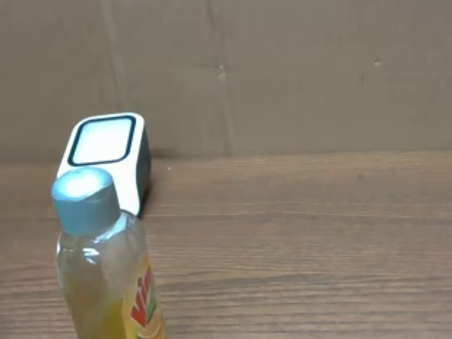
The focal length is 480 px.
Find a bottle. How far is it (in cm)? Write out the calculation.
Location: (104, 265)
Edges: (70, 314), (155, 292)
Size in the image = sqrt((155 - 70)**2 + (314 - 292)**2) = 88 px
True size ~ 4.6 cm
Depth = focal length * true size / size in the image = 480 * 4.6 / 88 = 25.1 cm
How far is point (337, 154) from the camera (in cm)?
61.6
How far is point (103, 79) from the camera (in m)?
0.653
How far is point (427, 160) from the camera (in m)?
0.570
